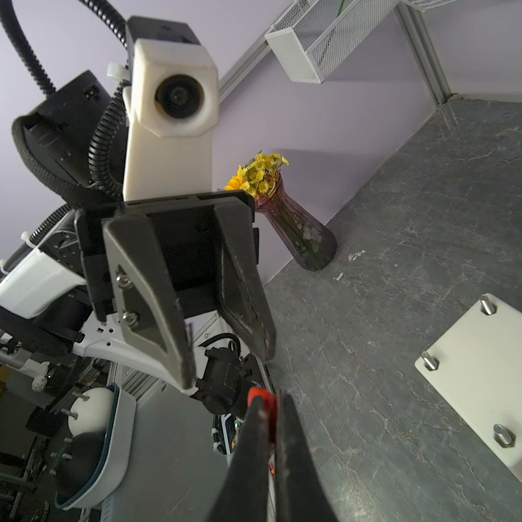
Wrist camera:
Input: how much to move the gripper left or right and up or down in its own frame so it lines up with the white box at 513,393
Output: 8.4 in right and 5.6 in down
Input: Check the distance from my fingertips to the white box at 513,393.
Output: 11.2 in
